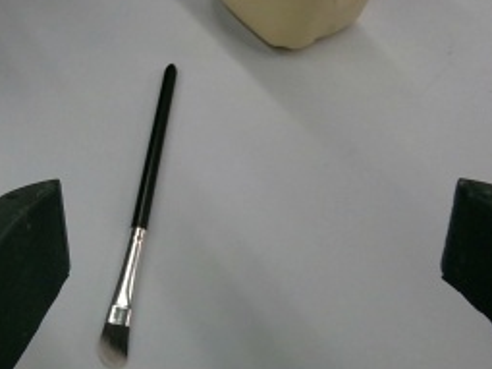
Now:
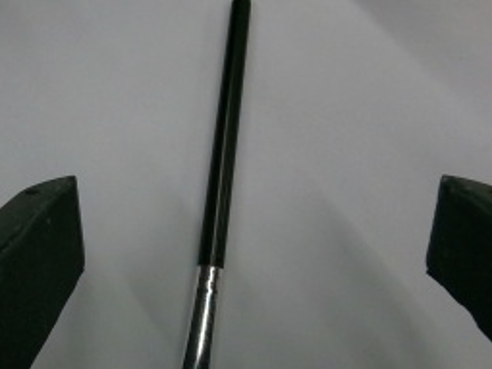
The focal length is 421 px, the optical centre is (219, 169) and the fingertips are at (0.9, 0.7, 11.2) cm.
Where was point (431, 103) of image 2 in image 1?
[294, 140]
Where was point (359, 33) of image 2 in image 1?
[249, 93]
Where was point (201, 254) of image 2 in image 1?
[133, 219]
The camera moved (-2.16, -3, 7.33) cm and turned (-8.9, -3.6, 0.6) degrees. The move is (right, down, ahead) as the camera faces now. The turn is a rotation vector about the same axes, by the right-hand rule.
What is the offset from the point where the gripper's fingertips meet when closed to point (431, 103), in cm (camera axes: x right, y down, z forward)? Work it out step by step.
Match in image 1: (294, 140)
Lens distortion: small
Corrected for the turn = (294, 140) rotated by (8.9, 3.6, -0.6) degrees = (323, 71)
Shift in x = 323 - 431 = -108 px
Pixels from centre = 323 - 219 = 104 px
Depth = (focal length * move right - pixels from centre * move ahead) / shift = (421 * (-2.16) - 104 * 7.33) / (-108) = (-909.36 - 762.32) / (-108) = -1671.68 / (-108) = 15.5 cm
Right of the camera = (x - centre x) * depth / focal length = (431 - 219) * 15.5 / 421 = 7.8 cm
Down from the camera = (y - centre y) * depth / focal length = (103 - 169) * 15.5 / 421 = -2.4 cm
From the fingertips = (right, down, depth) - fingertips = (7.8, -2.4, 15.5) - (0.9, 0.7, 11.2) = (6.9, -3.1, 4.3) cm
Would the fingertips close on that exact spot? no
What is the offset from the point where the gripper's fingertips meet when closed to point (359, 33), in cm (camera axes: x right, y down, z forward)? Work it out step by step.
Match in image 1: (249, 93)
Lens distortion: small
Corrected for the turn = (249, 93) rotated by (8.9, 3.6, -0.6) degrees = (276, 22)
Shift in x = 276 - 359 = -83 px
Pixels from centre = 276 - 219 = 57 px
Depth = (focal length * move right - pixels from centre * move ahead) / shift = (421 * (-2.16) - 57 * 7.33) / (-83) = (-909.36 - 417.81) / (-83) = -1327.17 / (-83) = 16.0 cm
Right of the camera = (x - centre x) * depth / focal length = (359 - 219) * 16.0 / 421 = 5.3 cm
Down from the camera = (y - centre y) * depth / focal length = (33 - 169) * 16.0 / 421 = -5.2 cm
From the fingertips = (right, down, depth) - fingertips = (5.3, -5.2, 16.0) - (0.9, 0.7, 11.2) = (4.4, -5.9, 4.8) cm
Would the fingertips close on that exact spot? no
